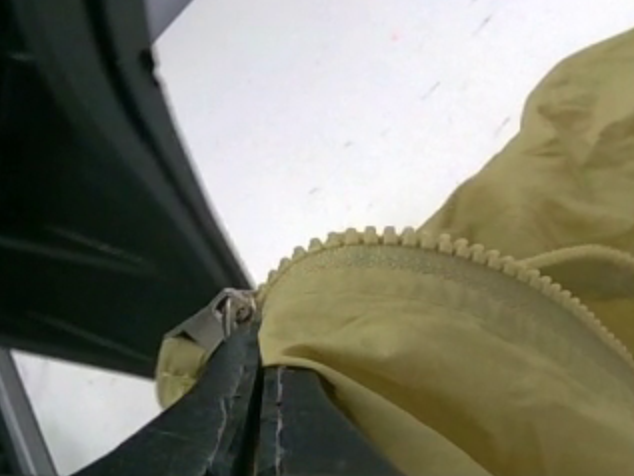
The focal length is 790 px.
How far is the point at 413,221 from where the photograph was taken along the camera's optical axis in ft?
1.586

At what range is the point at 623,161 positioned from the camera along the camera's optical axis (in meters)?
0.355

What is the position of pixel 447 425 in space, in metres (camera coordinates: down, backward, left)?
(0.031, -0.129, -0.021)

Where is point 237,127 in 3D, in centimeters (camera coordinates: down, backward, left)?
(-8.7, -61.6, 6.3)

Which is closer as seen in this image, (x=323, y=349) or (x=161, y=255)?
(x=323, y=349)

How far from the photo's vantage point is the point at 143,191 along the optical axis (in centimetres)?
15.6

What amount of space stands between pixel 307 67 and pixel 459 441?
0.502 m

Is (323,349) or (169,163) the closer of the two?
(323,349)

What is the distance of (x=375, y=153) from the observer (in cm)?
52.6

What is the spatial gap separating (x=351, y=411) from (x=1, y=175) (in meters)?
0.095

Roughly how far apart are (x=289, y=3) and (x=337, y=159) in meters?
0.183

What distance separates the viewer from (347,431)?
94 millimetres

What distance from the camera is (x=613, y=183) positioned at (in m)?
0.351

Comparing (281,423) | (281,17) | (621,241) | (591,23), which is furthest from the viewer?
(281,17)

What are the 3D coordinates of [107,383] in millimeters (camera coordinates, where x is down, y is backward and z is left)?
(105, -565, 152)

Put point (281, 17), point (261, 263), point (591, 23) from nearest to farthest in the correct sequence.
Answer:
1. point (591, 23)
2. point (261, 263)
3. point (281, 17)

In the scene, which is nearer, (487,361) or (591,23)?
(487,361)

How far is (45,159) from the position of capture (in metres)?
0.162

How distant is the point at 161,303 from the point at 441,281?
0.197ft

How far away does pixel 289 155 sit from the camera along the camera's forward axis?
0.569m

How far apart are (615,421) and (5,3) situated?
5.47 inches

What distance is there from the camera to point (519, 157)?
0.379 m

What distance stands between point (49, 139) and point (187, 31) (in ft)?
1.922
